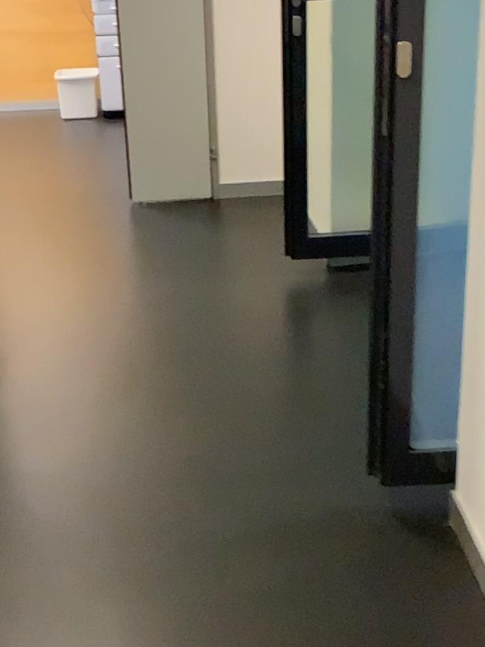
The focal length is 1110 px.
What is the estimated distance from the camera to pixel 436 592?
2.35 metres

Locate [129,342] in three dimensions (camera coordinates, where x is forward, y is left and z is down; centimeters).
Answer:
(384, 39, 7)

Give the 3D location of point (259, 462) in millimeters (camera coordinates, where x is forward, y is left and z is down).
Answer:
(2962, -46, 373)

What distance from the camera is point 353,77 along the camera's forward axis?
4087mm

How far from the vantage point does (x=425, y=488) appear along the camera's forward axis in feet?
8.60

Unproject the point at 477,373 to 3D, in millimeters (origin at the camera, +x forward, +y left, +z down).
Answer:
(2360, -498, 107)

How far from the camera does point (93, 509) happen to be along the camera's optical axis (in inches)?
109

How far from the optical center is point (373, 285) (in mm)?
2491

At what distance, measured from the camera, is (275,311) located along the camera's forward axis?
13.3 feet

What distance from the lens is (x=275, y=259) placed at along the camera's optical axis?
4.72 m

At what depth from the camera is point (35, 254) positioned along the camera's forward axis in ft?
16.3

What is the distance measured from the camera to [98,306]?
4.24 meters
